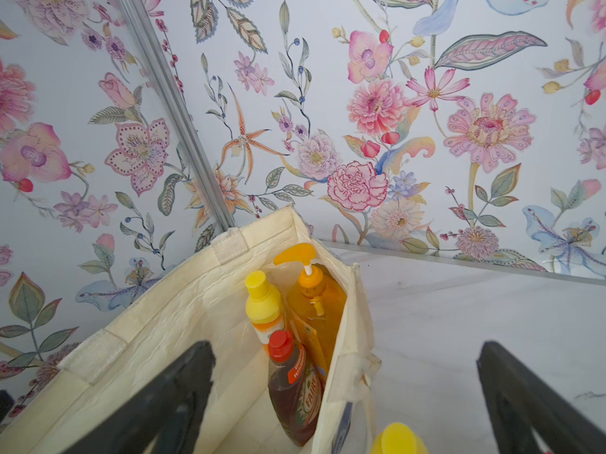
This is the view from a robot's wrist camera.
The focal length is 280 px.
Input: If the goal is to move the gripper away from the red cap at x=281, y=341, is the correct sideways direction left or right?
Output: Right
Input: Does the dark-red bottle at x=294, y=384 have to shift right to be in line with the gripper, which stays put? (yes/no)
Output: Yes
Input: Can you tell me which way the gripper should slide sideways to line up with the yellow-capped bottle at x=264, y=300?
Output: Left
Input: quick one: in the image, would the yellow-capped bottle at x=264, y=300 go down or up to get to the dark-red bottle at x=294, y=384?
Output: Down
